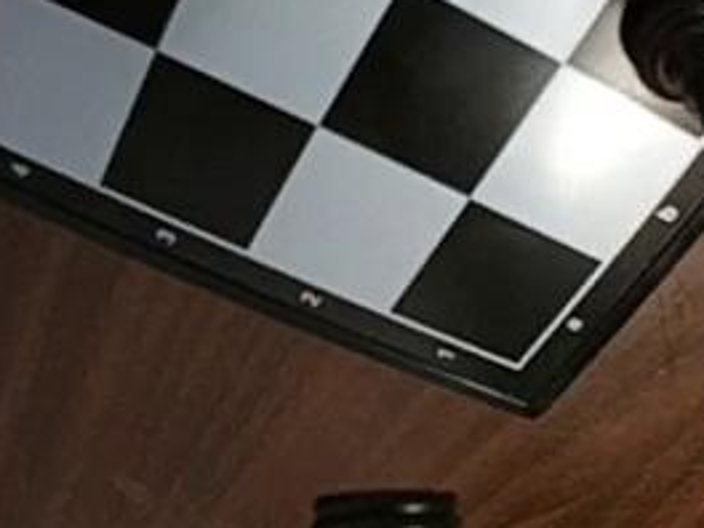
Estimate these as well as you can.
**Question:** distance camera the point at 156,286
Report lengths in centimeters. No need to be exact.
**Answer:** Roughly 20 cm from the viewpoint.

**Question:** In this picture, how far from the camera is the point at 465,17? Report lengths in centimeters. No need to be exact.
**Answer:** Roughly 14 cm.

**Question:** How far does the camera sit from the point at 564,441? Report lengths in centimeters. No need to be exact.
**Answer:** Its depth is about 23 cm.

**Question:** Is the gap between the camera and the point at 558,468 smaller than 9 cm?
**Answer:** nope

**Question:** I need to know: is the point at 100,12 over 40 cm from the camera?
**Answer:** nope

